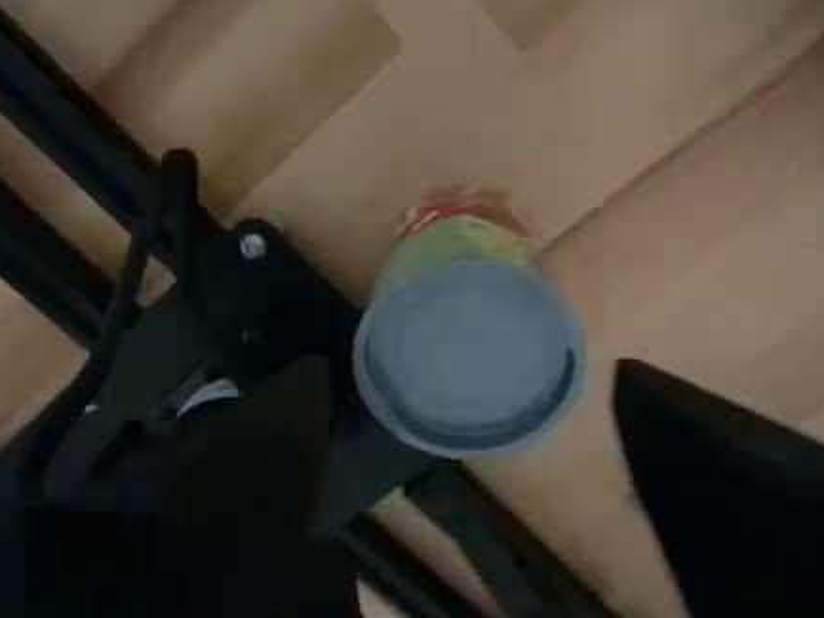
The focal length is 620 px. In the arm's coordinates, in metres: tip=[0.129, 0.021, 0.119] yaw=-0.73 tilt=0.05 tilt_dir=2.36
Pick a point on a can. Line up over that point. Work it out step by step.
Can: at (469, 356)
Spot straight below the gripper: (473, 276)
Offset right in the image ≈ -0.001 m
Offset up in the image ≈ -0.026 m
Image right, in the arm's axes = (cos(yaw), sin(yaw)) = (cos(-0.73), sin(-0.73)) = (0.745, -0.667)
Image up, in the arm's axes = (-sin(yaw), cos(yaw)) = (0.667, 0.745)
Move = offset right × image right + offset up × image up = -0.001 × (0.745, -0.667) + (-0.026) × (0.667, 0.745) = (-0.018, -0.019) m
Goal = tip + move = (0.129, 0.021) + (-0.018, -0.019) = (0.111, 0.002) m
Length of the move = √((-0.018)² + (-0.019)²) = 0.026 m
Lined up before the move (within 0.02 m)? 0.026 ≥ 0.02, so no
